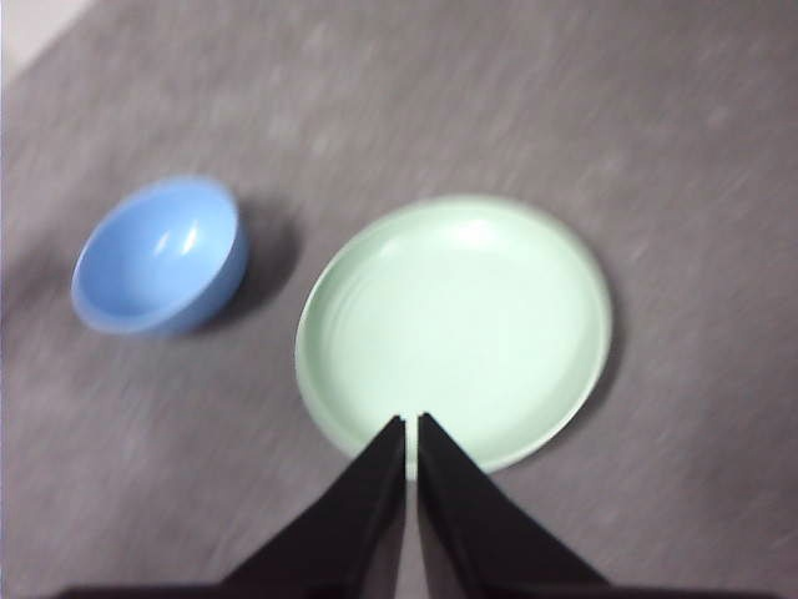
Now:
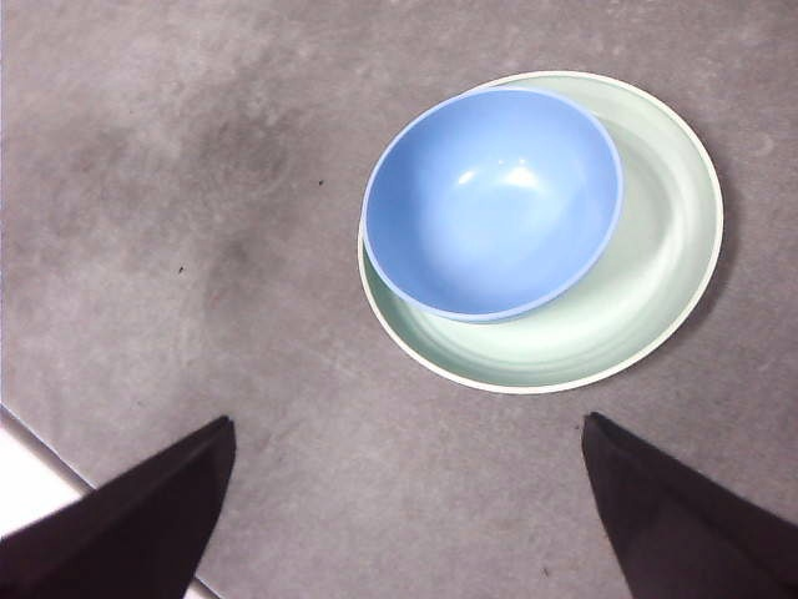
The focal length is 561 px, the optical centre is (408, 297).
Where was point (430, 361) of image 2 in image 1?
hidden
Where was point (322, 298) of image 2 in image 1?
[265, 407]
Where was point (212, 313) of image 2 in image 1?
[156, 430]
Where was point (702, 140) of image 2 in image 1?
[587, 247]
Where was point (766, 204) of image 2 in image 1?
[644, 297]
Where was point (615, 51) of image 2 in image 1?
[511, 179]
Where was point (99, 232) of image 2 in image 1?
[43, 359]
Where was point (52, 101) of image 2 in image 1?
[3, 238]
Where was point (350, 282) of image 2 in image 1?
[292, 389]
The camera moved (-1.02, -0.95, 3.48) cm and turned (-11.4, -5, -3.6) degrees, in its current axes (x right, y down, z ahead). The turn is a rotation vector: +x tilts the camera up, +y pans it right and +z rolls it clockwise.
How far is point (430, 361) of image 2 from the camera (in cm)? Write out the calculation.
In image 1: hidden, so can't triangulate
Estimated depth ≈ 31.4 cm
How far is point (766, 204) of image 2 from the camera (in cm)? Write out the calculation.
In image 1: (644, 297)
Lens distortion: small
Without the rotation = (644, 297) rotated by (11.4, 5, 3.6) degrees = (712, 199)
Parallax in x = 712 - 766 = -54 px
Pixels from centre = 712 - 408 = 304 px
Depth = (focal length × move right - pixels from centre × move ahead) / parallax = (561 × (-1.02) - 304 × 3.48) / (-54) = (-572.22 - 1057.92) / (-54) = -1630.14 / (-54) = 30.2 cm
